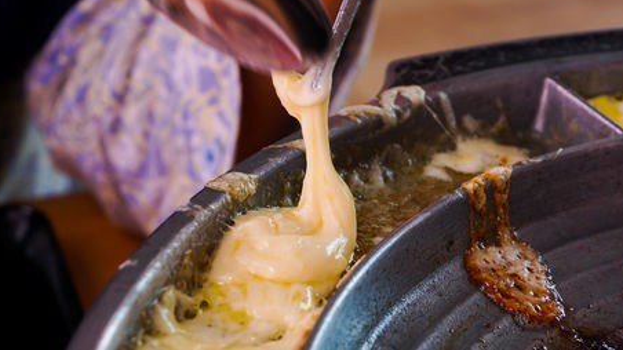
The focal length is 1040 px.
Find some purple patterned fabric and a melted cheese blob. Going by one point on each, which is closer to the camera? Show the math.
Purple patterned fabric: at (134, 105), depth ≈ 61.2 cm
Melted cheese blob: at (473, 157), depth ≈ 39.3 cm
Comparison: 39.3 < 61.2
Answer: melted cheese blob
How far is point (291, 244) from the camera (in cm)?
33.3
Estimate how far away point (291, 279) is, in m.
0.332
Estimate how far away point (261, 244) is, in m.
0.332
